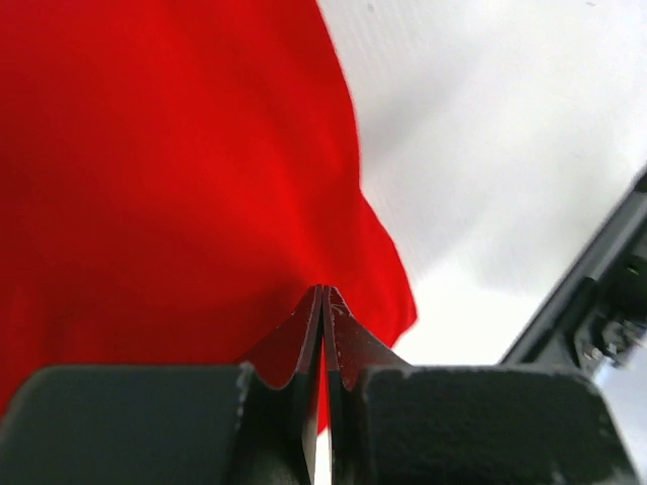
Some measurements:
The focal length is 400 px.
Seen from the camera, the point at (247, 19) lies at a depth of 13.5 centimetres.
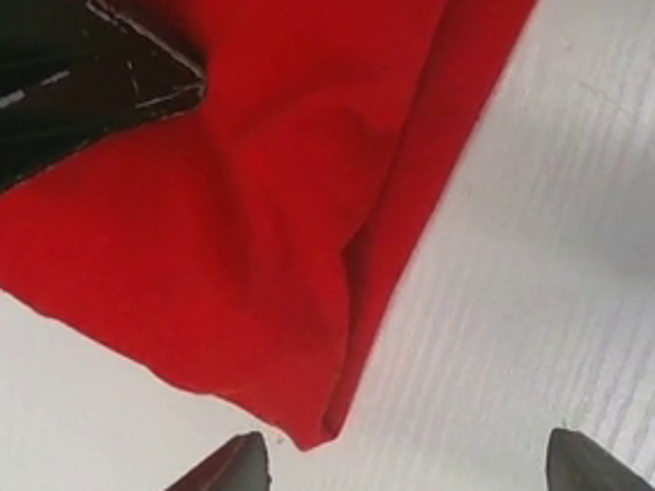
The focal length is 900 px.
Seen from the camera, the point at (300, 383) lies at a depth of 25.7 centimetres.
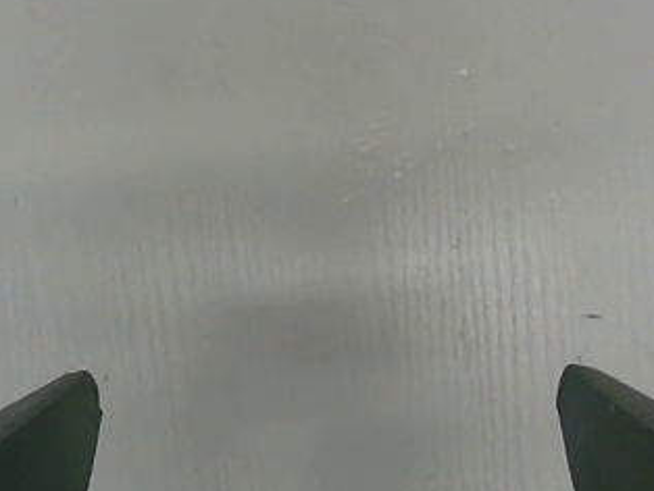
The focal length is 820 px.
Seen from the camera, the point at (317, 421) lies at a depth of 24.6 centimetres.
